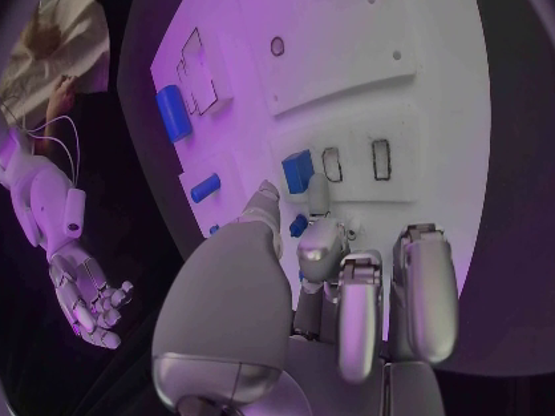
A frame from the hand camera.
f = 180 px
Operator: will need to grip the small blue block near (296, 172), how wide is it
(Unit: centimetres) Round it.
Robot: 2 centimetres
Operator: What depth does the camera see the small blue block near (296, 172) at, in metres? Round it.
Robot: 0.13 metres
